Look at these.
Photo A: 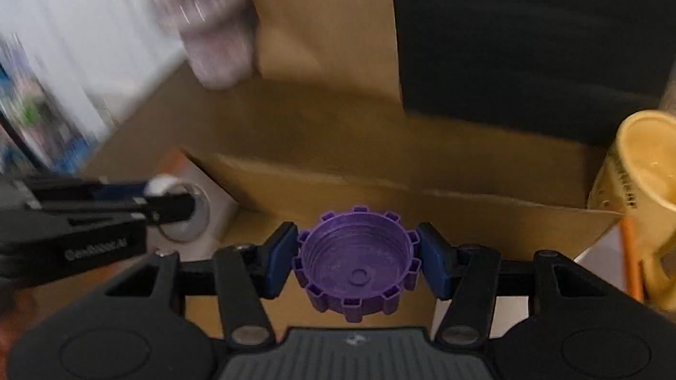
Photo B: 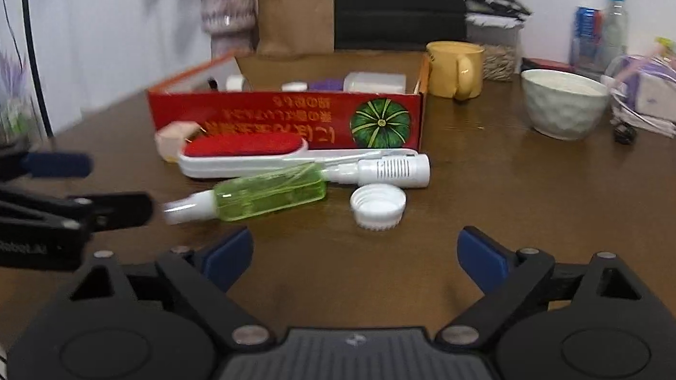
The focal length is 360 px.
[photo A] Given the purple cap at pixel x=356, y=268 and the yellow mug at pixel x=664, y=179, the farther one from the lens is the yellow mug.
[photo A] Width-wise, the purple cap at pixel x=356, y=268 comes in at 4.4 centimetres.
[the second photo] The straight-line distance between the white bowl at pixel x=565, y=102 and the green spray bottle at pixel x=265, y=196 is 33.4 centimetres.
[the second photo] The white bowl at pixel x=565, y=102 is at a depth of 35.8 centimetres.
